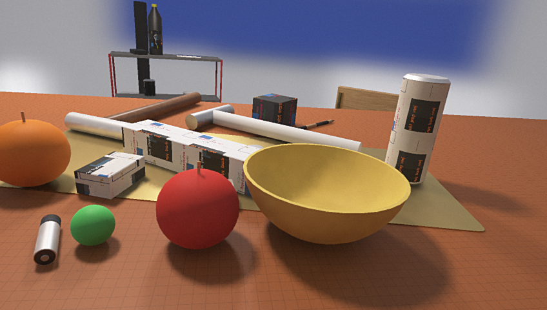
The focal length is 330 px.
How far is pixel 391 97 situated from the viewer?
1.575 metres

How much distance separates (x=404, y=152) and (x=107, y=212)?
0.330 meters

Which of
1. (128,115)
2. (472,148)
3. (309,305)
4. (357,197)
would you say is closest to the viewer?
(309,305)

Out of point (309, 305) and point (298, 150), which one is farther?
point (298, 150)

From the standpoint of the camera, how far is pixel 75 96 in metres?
0.719

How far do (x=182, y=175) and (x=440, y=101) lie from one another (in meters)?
0.301

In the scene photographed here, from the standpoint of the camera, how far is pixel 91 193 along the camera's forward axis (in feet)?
1.086

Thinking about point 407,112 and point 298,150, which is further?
point 407,112

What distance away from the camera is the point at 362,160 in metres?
0.352

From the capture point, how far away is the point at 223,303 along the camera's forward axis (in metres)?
0.220

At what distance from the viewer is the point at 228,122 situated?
0.576 metres

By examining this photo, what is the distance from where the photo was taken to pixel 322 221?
0.783 ft

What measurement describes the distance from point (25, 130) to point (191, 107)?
0.412 metres

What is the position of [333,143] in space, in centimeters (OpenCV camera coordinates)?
(9.0, -1.7, 49.7)

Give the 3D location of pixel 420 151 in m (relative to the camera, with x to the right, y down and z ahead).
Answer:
(0.178, -0.004, 0.401)

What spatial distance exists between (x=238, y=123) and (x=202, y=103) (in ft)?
0.736

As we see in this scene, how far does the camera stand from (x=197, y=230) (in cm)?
24.2
